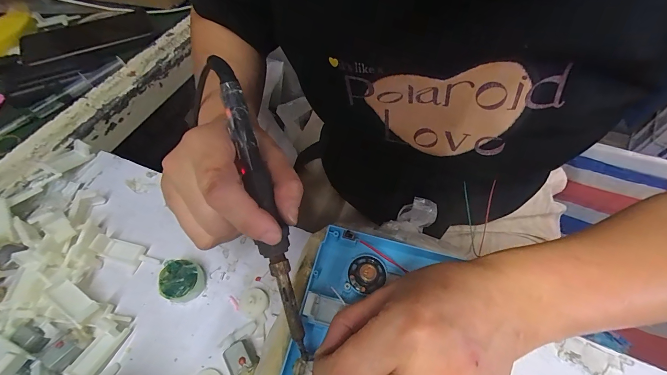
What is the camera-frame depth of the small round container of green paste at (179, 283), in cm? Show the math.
Opposite edges: (158, 280), (206, 280)
Actual span across the view: about 4.0 cm
Span in pixels = 206 - 158 = 48 px
Focal length: about 310 px
Distance from the camera = focal length * actual span / span in pixels = 310 * 4.0 / 48 = 25.8 cm
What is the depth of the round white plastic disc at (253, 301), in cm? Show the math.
Opposite edges: (253, 287), (253, 318)
Actual span across the view: about 2.6 cm
Span in pixels = 318 - 287 = 31 px
Distance from the camera = focal length * actual span / span in pixels = 310 * 2.6 / 31 = 26.0 cm
